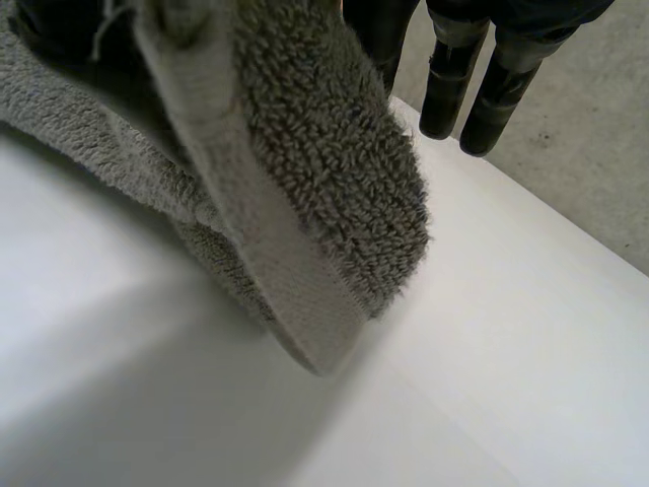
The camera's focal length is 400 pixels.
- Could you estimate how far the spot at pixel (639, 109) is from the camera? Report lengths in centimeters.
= 53.0
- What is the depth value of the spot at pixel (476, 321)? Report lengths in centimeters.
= 33.9
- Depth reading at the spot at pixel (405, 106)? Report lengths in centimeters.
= 68.0
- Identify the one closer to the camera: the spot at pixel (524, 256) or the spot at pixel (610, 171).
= spot at pixel (524, 256)
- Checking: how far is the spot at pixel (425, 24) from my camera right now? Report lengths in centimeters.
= 64.6
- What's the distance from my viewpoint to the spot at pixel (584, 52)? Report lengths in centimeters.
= 54.6
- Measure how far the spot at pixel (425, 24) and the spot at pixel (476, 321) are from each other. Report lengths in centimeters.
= 52.1
